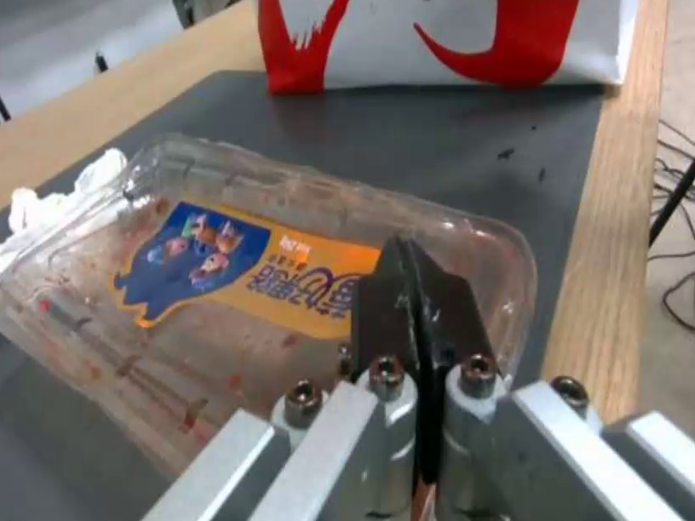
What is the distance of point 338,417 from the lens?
7.8cm

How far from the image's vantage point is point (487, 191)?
0.720 feet

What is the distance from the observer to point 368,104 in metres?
0.327

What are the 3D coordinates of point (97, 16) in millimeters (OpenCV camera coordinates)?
(-1528, -1121, 2602)

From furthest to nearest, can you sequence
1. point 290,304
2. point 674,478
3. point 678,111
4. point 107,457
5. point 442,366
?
1. point 678,111
2. point 290,304
3. point 107,457
4. point 442,366
5. point 674,478

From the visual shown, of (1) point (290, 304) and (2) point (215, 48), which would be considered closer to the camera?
(1) point (290, 304)

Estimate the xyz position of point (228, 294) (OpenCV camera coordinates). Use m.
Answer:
(-0.057, 0.012, 0.203)

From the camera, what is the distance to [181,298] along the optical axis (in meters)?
0.205

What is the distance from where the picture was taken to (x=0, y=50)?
2252 millimetres

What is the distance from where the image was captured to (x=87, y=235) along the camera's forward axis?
24.5 cm

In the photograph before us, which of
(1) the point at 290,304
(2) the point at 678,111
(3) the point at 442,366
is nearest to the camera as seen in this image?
(3) the point at 442,366

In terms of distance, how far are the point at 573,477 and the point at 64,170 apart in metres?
0.416

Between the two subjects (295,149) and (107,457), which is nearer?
(107,457)

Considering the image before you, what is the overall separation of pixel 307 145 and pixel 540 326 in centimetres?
19.1

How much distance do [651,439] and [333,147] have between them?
241 millimetres

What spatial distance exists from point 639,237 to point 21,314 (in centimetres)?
29.2

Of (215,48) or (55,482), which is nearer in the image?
(55,482)

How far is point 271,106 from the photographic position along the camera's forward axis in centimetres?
36.4

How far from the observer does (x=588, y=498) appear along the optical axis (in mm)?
62

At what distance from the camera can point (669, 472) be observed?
65 millimetres

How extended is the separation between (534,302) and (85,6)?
310.6 centimetres

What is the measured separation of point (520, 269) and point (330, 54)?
21.5cm

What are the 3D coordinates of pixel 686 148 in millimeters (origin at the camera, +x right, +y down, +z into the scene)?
(1219, -303, 1426)
